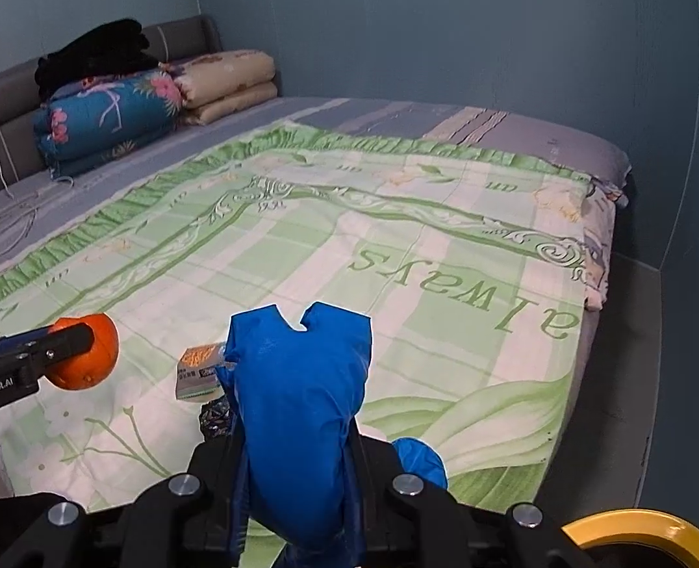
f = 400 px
Looking at the spot at x=317, y=452 and the spot at x=51, y=452, what sits nearer the lens is the spot at x=317, y=452.
The distance from the spot at x=43, y=45 to the spot at x=466, y=288 is ninety-one inches.
The estimated depth of the spot at x=600, y=405 from the camera is thirty-four inches.
Seen from the camera, the spot at x=442, y=123 lies further off than the spot at x=466, y=288 by about thirty-one inches.
In this image, the depth of the spot at x=43, y=45 is roughly fifty-three inches.
The actual distance between the spot at x=442, y=123 and the spot at x=600, y=405 is close to forty-one inches.
Seen from the camera, the spot at x=104, y=116 lies at a depth of forty-nine inches.
